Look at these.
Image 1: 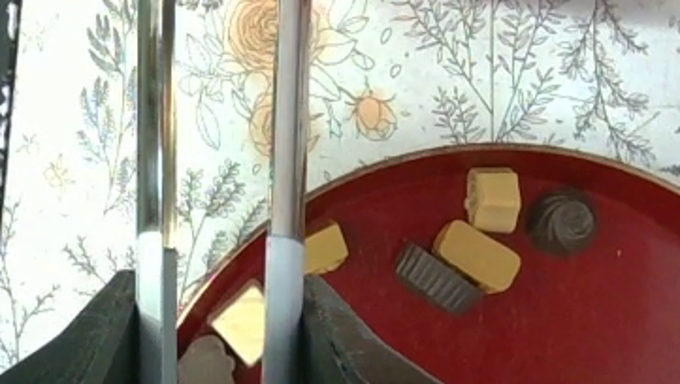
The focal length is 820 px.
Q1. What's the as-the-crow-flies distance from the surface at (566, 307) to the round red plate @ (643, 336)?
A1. 35 millimeters

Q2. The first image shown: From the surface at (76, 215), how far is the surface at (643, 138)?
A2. 242 millimeters

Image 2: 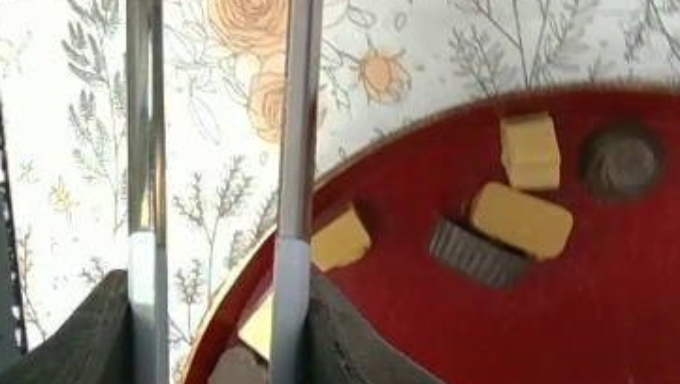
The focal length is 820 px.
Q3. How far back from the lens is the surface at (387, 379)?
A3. 97 millimeters

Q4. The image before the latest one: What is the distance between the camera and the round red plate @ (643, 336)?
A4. 359 millimeters

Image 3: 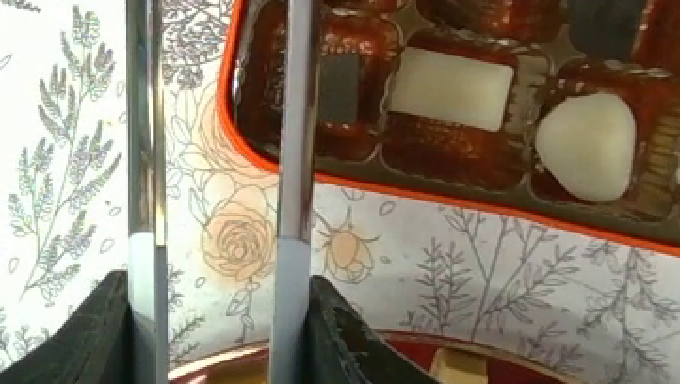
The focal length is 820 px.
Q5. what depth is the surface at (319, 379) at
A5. 113 millimeters

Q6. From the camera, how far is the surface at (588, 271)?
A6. 298 millimeters

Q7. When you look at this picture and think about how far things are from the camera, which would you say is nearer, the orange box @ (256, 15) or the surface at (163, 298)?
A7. the surface at (163, 298)

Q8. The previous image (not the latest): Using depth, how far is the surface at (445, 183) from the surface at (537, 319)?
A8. 60 millimeters

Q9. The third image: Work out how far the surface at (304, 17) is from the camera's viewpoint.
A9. 132 millimeters

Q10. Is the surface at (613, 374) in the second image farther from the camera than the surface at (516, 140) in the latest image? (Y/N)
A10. Y

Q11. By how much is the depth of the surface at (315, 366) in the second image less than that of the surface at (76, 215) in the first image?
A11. 216 millimeters

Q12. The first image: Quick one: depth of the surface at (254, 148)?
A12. 343 millimeters

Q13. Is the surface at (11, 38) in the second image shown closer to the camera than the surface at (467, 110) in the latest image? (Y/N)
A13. N

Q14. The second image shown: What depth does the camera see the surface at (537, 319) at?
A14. 311 millimeters

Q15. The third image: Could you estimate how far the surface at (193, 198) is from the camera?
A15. 289 millimeters

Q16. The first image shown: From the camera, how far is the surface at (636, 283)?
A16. 358 millimeters

